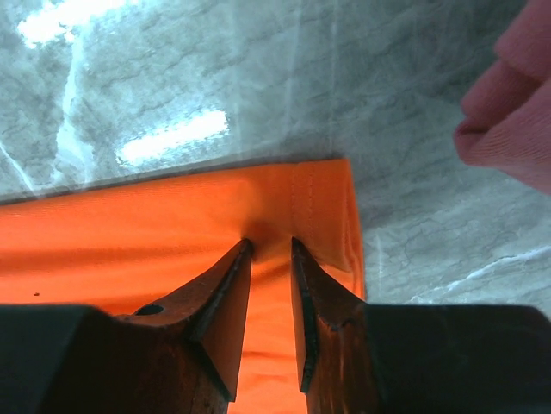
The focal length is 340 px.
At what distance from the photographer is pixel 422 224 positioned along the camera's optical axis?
140 mm

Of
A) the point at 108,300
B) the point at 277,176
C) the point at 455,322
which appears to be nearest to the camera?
the point at 455,322

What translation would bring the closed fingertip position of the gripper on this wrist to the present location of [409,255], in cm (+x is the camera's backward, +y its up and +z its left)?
(-0.3, -0.4, -6.3)

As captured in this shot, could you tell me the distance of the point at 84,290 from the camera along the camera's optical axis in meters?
0.18

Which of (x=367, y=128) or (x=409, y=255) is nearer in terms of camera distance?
(x=367, y=128)

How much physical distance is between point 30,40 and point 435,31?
0.377ft

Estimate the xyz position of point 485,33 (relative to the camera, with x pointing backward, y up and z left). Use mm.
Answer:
(-92, 47, -56)

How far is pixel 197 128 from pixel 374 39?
62 mm

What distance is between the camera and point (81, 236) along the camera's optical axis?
15.2 centimetres

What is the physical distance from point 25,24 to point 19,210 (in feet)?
0.27

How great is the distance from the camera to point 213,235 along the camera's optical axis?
0.478ft

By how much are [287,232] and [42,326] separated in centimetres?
11.1

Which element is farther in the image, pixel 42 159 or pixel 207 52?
pixel 42 159

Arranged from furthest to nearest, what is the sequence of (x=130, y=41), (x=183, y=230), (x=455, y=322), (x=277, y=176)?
(x=183, y=230) > (x=277, y=176) > (x=130, y=41) > (x=455, y=322)

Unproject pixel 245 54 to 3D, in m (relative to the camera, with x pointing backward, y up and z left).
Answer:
(-0.098, 0.044, 0.011)

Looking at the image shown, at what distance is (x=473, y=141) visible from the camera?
8.2 centimetres

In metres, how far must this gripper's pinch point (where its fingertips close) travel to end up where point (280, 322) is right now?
0.05

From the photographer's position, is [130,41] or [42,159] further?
[42,159]

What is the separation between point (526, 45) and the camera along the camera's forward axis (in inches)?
2.42

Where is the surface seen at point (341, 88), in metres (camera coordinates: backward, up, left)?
(-0.103, 0.036, -0.018)

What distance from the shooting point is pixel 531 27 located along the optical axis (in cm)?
6.0

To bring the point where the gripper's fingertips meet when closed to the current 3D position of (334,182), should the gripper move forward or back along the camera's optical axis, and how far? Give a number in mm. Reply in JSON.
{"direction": "back", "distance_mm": 26}

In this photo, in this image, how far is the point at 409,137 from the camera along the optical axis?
114 mm

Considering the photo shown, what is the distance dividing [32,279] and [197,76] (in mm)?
144

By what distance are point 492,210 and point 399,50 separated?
3.08 inches

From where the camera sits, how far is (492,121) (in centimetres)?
7.4

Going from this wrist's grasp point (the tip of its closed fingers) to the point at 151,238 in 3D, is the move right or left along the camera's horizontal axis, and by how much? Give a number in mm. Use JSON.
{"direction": "left", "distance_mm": 53}
